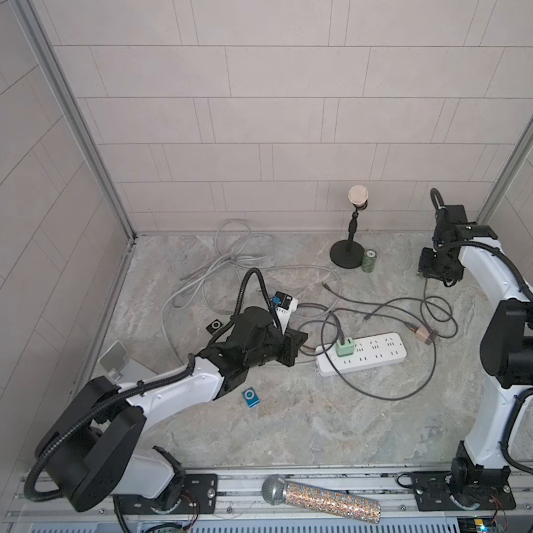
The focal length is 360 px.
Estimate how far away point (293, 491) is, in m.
0.705
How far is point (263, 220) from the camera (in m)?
1.219
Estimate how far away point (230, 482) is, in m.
0.755
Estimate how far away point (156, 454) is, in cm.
63.6
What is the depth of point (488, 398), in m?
0.616
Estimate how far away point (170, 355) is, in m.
0.928
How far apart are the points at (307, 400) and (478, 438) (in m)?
0.364
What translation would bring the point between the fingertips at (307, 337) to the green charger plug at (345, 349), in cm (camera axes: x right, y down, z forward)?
9.3, 4.0, 4.8
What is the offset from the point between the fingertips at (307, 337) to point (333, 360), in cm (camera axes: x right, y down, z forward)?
6.5, 7.1, 6.3
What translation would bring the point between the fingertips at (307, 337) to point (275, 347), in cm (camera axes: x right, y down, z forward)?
-7.0, 0.0, -10.1
